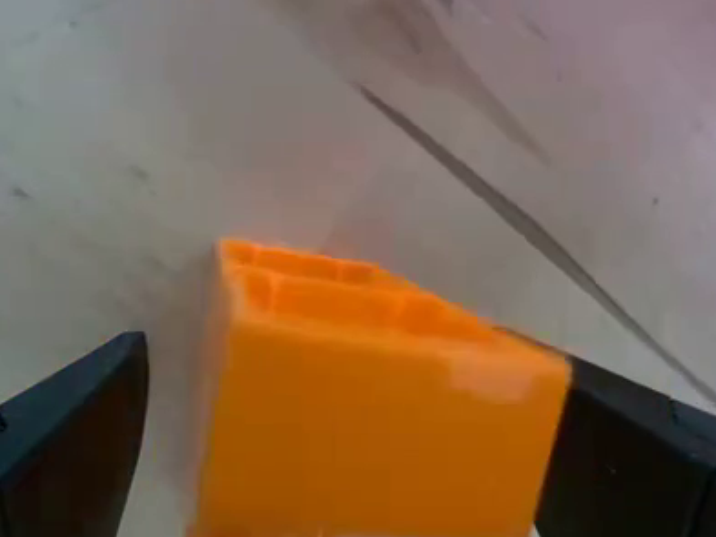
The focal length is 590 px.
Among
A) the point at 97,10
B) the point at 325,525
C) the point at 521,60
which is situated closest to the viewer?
the point at 325,525

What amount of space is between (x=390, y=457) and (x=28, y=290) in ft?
0.243

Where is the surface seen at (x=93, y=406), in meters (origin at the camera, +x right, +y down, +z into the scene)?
(-0.035, 0.019, 0.075)

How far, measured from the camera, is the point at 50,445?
0.208 feet

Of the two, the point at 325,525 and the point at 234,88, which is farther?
the point at 234,88

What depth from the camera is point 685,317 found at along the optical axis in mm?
135

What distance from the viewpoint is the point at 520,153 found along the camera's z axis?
121mm

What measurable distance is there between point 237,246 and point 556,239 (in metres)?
0.064

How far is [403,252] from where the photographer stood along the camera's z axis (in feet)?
0.387

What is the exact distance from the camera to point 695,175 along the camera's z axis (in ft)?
0.430

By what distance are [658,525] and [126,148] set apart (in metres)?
0.097

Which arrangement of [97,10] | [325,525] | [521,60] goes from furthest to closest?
[521,60], [97,10], [325,525]

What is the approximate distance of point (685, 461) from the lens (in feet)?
0.232

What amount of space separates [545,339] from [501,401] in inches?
2.46

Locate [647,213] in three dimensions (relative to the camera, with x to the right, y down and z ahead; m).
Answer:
(0.058, -0.011, 0.130)

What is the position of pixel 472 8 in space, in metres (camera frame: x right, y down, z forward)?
(0.021, -0.049, 0.115)

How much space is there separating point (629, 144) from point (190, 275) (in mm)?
91

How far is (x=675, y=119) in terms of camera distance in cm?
12.8

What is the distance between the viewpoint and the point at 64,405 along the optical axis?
71 mm

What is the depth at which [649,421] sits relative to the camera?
0.078 metres

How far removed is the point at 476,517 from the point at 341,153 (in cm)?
6.7

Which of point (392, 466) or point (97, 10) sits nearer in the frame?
point (392, 466)
